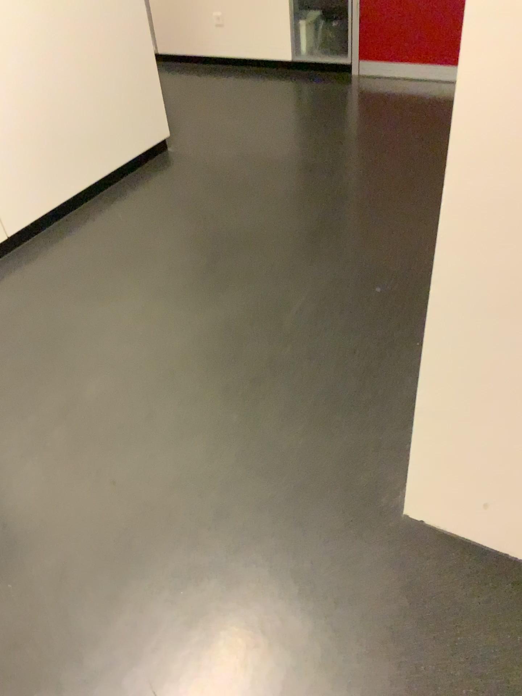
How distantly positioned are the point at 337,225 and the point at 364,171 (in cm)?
59

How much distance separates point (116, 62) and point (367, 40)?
1.96 meters

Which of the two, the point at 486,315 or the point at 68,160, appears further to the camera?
the point at 68,160

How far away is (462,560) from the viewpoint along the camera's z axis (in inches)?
53.9

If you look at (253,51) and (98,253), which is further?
(253,51)

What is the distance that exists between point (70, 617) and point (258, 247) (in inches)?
65.2

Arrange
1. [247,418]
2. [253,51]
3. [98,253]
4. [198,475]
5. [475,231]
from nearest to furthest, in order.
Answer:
[475,231]
[198,475]
[247,418]
[98,253]
[253,51]

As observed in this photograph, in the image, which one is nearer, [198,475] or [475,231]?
[475,231]

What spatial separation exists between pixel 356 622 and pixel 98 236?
2.09 m

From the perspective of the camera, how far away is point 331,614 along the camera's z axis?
51.3 inches

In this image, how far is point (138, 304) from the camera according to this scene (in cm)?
230

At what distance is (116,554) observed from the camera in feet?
4.80

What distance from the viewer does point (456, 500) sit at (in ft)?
4.43

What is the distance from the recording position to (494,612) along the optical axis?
4.17 ft

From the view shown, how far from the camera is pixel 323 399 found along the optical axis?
1.81 m

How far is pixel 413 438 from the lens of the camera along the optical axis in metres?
1.29

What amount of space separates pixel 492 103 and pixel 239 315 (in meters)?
1.47

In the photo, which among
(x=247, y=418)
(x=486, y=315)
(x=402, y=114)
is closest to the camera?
(x=486, y=315)

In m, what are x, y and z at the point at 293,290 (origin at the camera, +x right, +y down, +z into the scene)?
(0.13, -0.20, 2.28)

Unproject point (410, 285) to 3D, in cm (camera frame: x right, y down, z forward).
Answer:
(58, -21, 224)

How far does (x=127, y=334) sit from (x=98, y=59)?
1.52 metres

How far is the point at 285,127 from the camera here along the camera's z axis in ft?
11.9

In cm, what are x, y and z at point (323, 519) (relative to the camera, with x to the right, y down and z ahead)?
(16, 46, 149)
